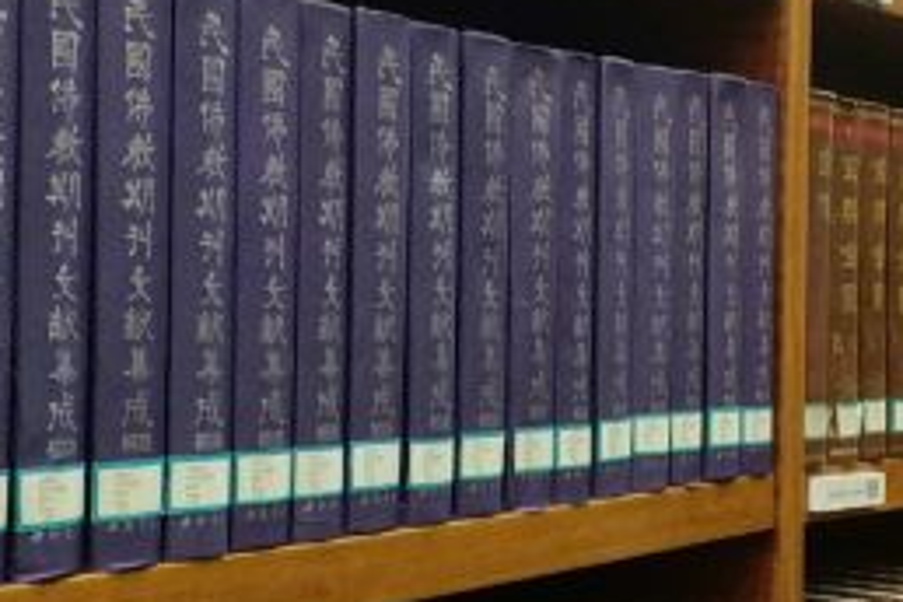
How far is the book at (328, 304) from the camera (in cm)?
101.3
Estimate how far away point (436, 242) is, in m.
1.061
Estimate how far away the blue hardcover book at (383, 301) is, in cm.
104.7
